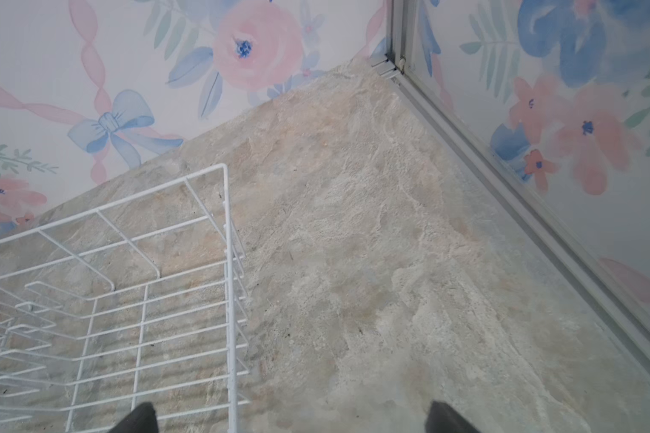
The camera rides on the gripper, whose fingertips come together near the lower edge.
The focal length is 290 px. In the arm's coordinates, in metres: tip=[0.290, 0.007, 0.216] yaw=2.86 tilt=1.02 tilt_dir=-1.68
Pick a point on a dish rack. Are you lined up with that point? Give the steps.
Dish rack: pixel (106, 320)
Going straight down, the gripper lands at: (347, 427)
Gap right in the image ≈ -0.316 m
Gap up in the image ≈ 0.126 m
Image right, in the arm's axes = (cos(yaw), sin(yaw)) = (cos(2.86), sin(2.86)) = (-0.961, 0.278)
Image up, in the arm's axes = (-sin(yaw), cos(yaw)) = (-0.278, -0.961)
Move = gap right × image right + gap up × image up = -0.316 × (-0.961, 0.278) + 0.126 × (-0.278, -0.961) = (0.269, -0.209) m
Target = tip + move = (0.290, 0.007) + (0.269, -0.209) = (0.559, -0.202) m
Length of the move = √(0.269² + (-0.209)²) = 0.341 m
Lined up (within 0.02 m)? 0.341 ≥ 0.02, so no
